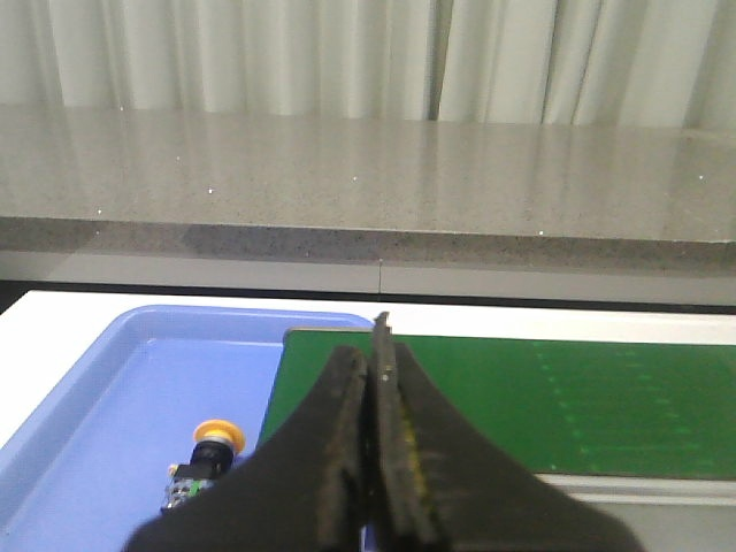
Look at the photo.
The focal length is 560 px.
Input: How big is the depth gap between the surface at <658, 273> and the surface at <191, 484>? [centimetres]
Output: The surface at <658, 273> sits 26.6 centimetres further back.
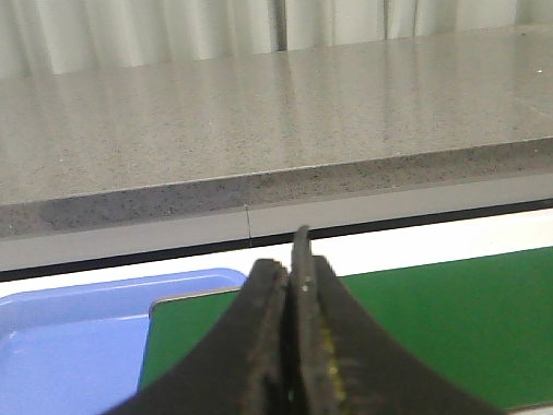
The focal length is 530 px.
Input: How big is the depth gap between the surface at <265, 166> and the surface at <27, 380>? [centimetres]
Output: The surface at <265, 166> sits 13.0 centimetres further back.
